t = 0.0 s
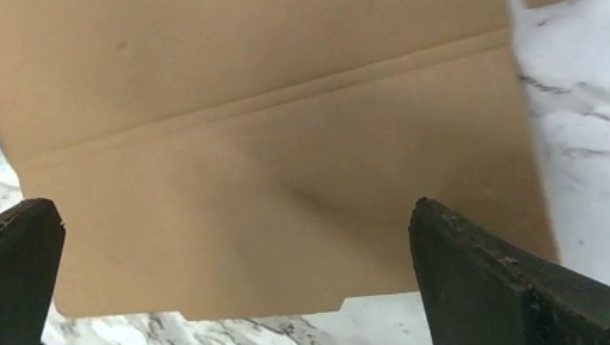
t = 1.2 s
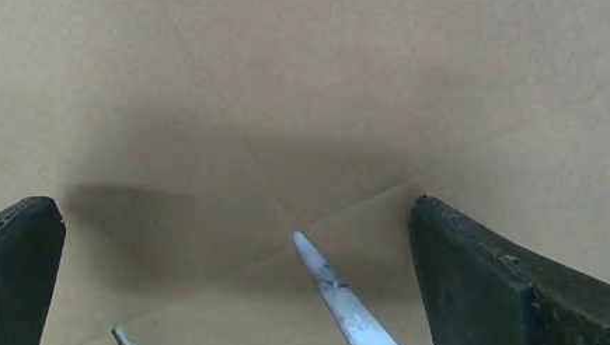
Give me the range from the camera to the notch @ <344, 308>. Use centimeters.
It's roughly 16.5 cm from the lens.

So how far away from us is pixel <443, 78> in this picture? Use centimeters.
That's 14.5 cm.

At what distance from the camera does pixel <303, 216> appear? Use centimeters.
Looks like 15.7 cm.

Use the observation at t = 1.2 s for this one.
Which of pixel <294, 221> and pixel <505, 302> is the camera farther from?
The farther one is pixel <294, 221>.

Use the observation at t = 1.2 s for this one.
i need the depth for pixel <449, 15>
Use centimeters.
Around 14.1 cm.

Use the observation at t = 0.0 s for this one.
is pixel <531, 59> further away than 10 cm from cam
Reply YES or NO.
YES

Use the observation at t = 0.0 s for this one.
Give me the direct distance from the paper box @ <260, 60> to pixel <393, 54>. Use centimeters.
The distance is about 3.8 cm.

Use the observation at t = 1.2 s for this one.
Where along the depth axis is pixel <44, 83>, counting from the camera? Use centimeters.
Close to 14.7 cm.

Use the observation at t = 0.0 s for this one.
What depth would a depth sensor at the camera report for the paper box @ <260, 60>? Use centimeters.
I'd estimate 17.2 cm.

